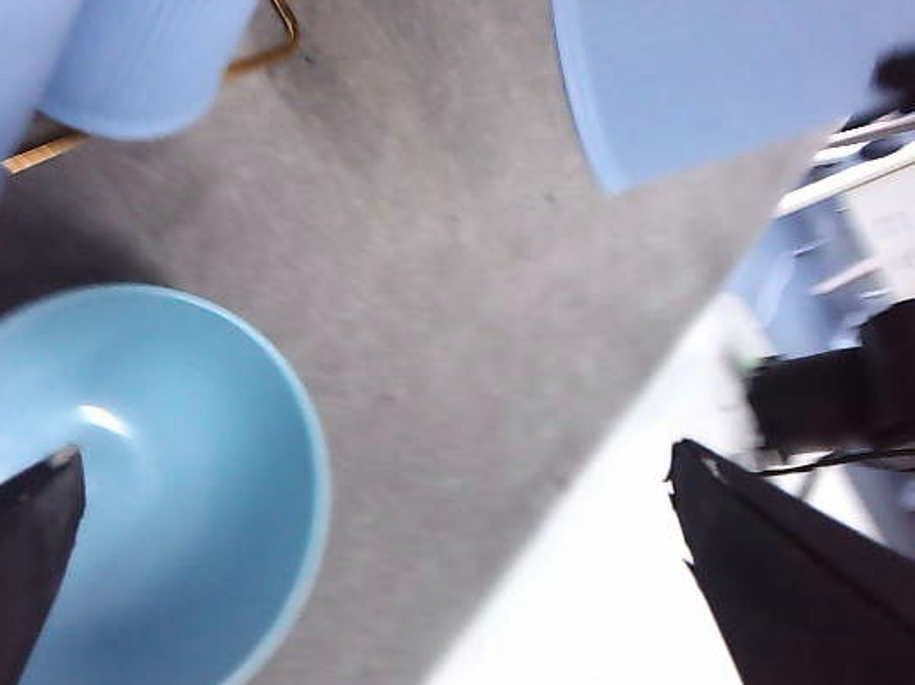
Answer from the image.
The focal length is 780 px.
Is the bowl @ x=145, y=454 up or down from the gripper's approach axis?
down
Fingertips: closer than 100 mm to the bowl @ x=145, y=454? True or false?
false
